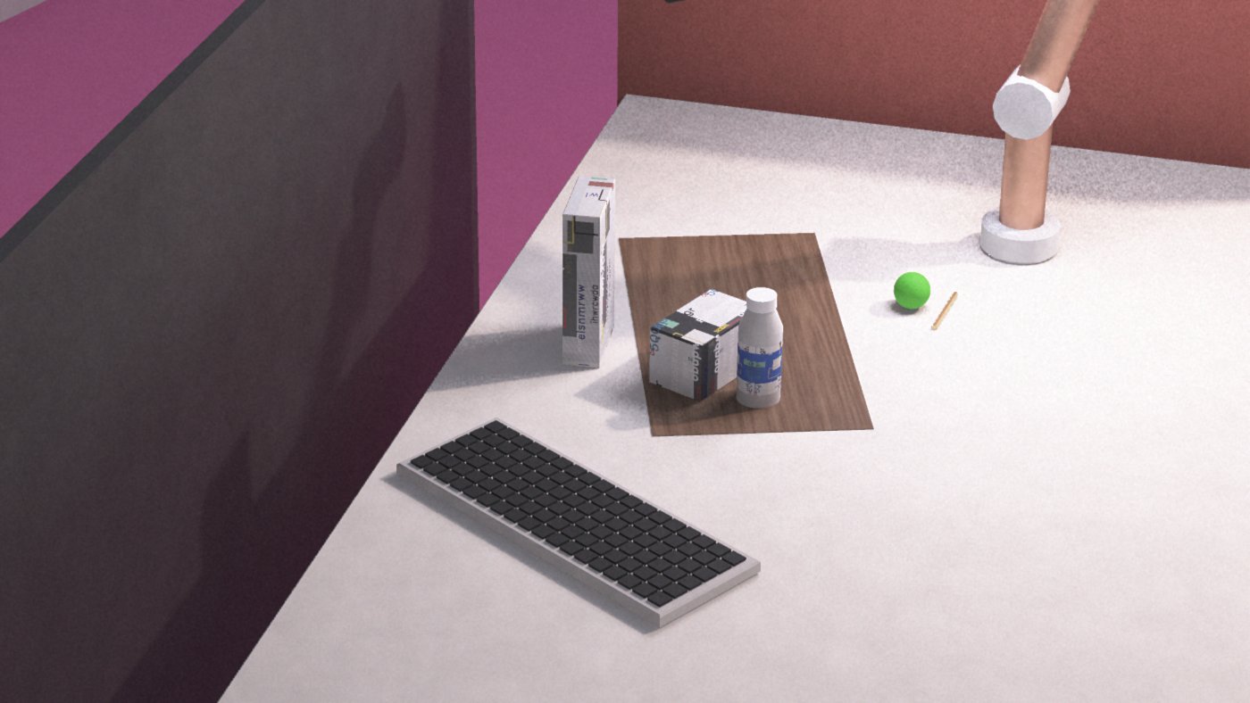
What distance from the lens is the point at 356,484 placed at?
338.6cm

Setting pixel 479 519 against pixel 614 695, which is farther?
pixel 479 519

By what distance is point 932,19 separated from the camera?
11.164 ft

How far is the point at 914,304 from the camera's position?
120.36 inches

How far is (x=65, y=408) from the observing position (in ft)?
8.376

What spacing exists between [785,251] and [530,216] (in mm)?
1667

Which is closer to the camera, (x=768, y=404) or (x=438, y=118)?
(x=768, y=404)

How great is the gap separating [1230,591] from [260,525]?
3.454 feet

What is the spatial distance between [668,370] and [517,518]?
306mm

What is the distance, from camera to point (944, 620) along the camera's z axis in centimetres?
256.4

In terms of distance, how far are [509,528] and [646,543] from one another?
0.130 metres

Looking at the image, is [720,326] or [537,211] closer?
[720,326]

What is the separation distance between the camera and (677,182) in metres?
3.340

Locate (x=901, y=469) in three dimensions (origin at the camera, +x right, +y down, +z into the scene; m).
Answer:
(0.267, 0.114, 2.788)

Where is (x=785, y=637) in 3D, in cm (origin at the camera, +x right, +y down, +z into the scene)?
(14.1, 25.2, 253.9)

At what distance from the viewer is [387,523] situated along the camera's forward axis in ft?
8.845

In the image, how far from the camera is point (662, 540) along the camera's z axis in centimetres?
264.4

